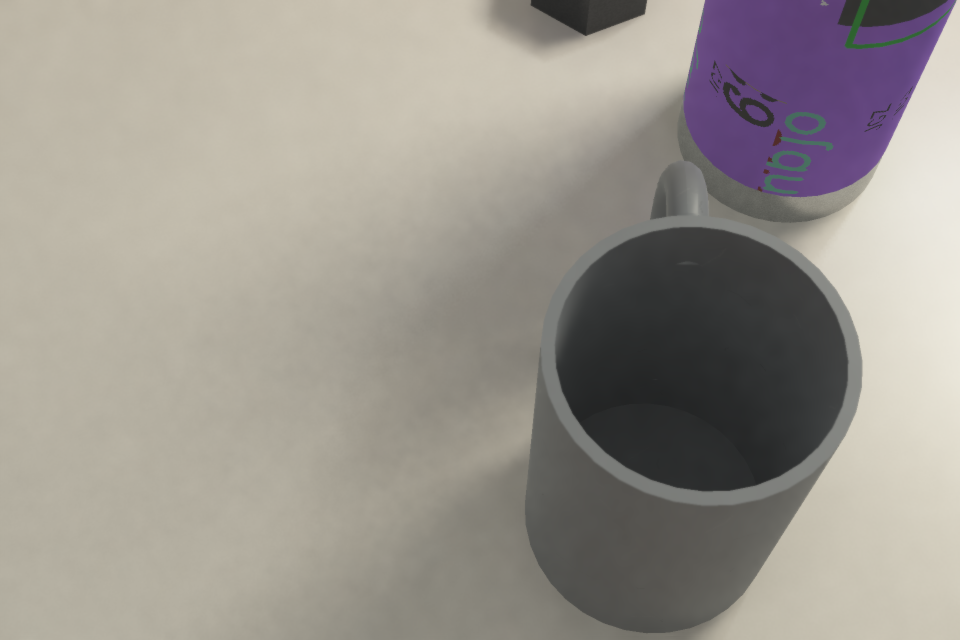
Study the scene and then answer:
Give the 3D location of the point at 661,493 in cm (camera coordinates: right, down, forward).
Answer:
(3.7, 3.5, 27.9)

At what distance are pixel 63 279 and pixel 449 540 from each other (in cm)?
14.3

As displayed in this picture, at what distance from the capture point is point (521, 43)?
18.03 inches

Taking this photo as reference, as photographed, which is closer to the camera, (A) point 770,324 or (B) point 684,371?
(A) point 770,324

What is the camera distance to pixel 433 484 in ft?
1.272

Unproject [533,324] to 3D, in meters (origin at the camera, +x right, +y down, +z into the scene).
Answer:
(0.016, 0.001, 0.411)

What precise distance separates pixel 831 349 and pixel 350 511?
0.481 feet

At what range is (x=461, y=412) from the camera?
15.66 inches

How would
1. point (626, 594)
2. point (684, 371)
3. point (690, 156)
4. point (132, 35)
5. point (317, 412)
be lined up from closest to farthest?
point (626, 594) → point (684, 371) → point (317, 412) → point (690, 156) → point (132, 35)

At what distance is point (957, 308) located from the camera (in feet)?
1.357

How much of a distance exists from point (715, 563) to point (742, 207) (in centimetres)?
14.5

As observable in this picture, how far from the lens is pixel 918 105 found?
17.60 inches

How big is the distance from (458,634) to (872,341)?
0.150 metres

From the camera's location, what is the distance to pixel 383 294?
0.415m

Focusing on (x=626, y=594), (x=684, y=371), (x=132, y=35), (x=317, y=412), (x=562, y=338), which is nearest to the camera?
(x=562, y=338)

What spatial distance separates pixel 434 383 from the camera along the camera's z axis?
40.2 cm

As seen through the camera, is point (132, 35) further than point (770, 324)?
Yes

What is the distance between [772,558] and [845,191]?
11.6cm

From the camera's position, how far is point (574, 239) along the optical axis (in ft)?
1.391

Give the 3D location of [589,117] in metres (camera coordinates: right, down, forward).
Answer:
(0.035, -0.065, 0.445)

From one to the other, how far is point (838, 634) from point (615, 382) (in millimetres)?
90

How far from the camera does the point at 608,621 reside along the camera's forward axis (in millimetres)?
367
